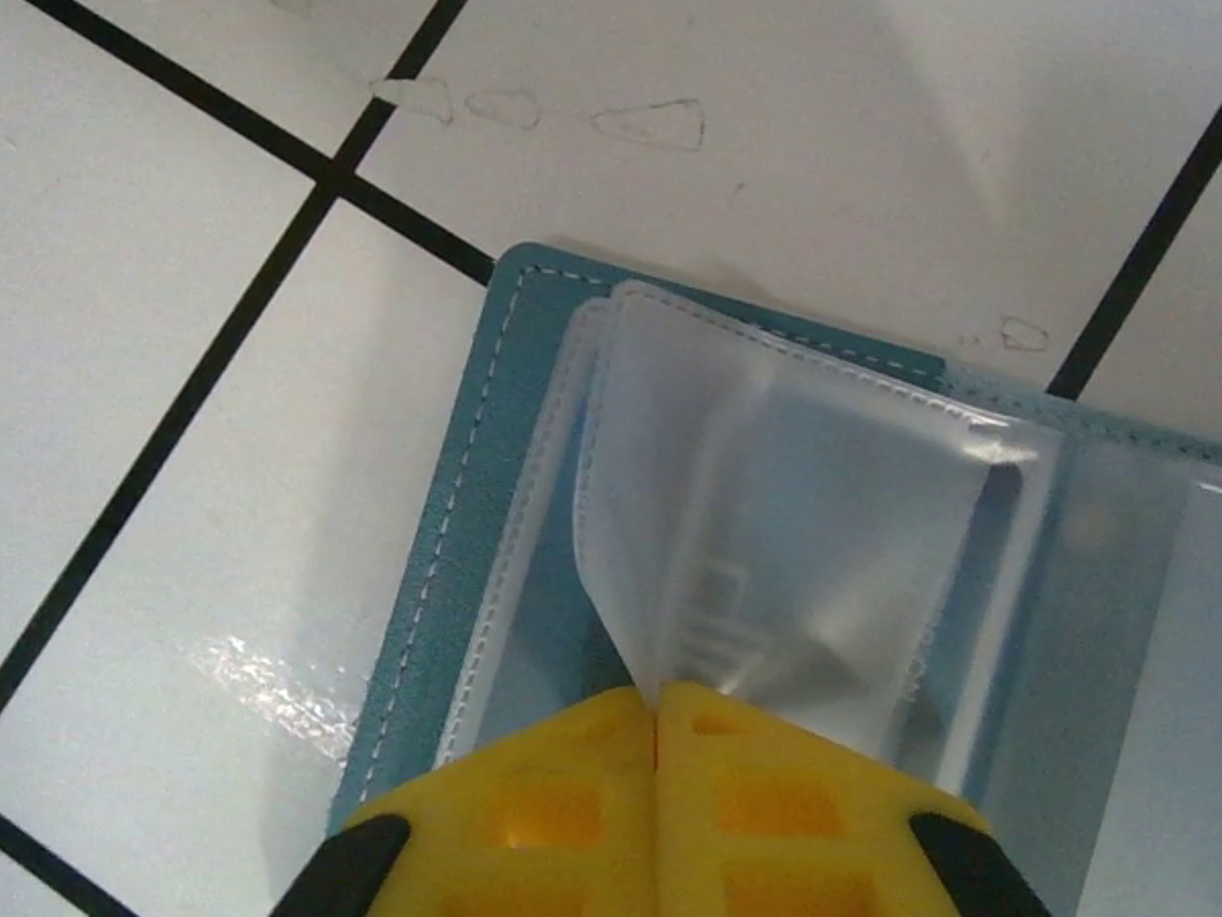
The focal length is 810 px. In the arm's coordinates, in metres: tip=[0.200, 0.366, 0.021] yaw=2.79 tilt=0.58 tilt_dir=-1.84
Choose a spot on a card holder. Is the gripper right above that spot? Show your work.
Card holder: at (463, 553)
Going straight down, the gripper lands at: (656, 712)
Offset right in the picture: about -0.025 m
Offset up in the picture: about 0.021 m
Picture right, in the arm's axes = (cos(yaw), sin(yaw)) = (cos(2.79), sin(2.79)) = (-0.939, 0.344)
Picture up, in the arm's axes = (-sin(yaw), cos(yaw)) = (-0.344, -0.939)
Move = offset right * picture right + offset up * picture up = -0.025 * (-0.939, 0.344) + 0.021 * (-0.344, -0.939) = (0.016, -0.028) m
Target = tip + move = (0.200, 0.366) + (0.016, -0.028) = (0.216, 0.338) m
Distance to move = sqrt(0.016^2 + (-0.028)^2) = 0.032 m
Lined up (within 0.02 m)? 0.032 >= 0.02, so no
